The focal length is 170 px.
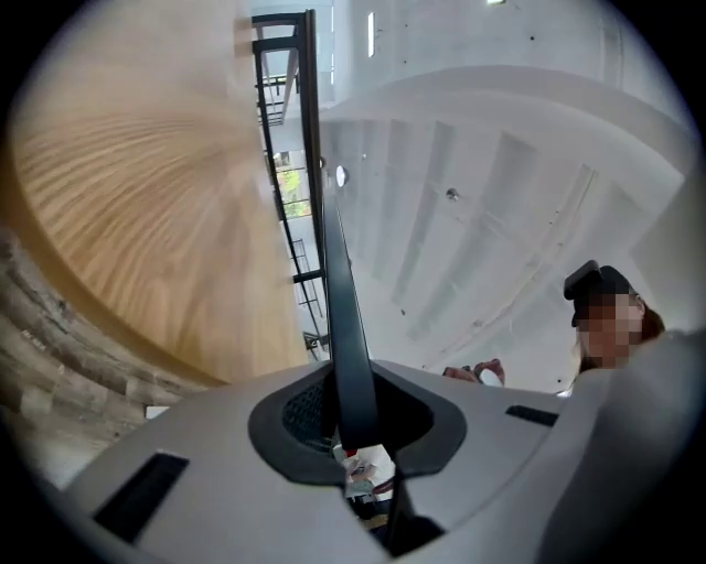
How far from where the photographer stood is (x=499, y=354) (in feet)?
7.41

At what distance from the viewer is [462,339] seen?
3.15 metres

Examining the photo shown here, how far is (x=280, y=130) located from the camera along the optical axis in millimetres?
5245

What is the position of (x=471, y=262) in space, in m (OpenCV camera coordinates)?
(2.292, -0.328, 2.795)

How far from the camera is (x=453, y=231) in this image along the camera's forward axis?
9.993 feet

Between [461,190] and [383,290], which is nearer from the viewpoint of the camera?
[461,190]

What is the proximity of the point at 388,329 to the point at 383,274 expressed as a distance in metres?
2.06

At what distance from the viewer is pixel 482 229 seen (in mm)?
2421

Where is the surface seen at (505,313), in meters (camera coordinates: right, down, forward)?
(2.519, 0.551, 2.140)

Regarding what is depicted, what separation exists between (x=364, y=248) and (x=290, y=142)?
18.367 feet

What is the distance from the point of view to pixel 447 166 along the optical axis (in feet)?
8.96

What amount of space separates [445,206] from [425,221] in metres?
0.71

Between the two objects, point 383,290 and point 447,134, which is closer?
point 447,134

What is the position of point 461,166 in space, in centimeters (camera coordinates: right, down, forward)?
(205.8, -212.0, 244.7)

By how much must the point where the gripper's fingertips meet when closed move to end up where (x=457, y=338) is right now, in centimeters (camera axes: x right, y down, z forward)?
(242.8, 131.0, 326.4)

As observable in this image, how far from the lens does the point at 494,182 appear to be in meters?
1.95

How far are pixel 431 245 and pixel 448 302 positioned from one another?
141.6cm

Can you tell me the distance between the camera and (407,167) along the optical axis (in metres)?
3.75

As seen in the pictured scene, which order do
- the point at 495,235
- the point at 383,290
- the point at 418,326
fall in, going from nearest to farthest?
the point at 495,235 < the point at 418,326 < the point at 383,290

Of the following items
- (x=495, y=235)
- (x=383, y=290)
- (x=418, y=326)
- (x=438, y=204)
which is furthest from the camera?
(x=383, y=290)

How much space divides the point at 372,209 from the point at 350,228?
2.17 m

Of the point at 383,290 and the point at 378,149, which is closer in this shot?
the point at 378,149

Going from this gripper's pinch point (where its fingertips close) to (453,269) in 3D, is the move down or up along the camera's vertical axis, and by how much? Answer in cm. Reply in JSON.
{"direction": "up", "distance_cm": 27.9}

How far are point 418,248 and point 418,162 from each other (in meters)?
2.17

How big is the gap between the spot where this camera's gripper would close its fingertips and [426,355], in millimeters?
5546

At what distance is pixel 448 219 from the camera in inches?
122.41

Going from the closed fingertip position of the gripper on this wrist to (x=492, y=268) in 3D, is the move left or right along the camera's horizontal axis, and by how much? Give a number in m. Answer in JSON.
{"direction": "right", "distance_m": 2.398}
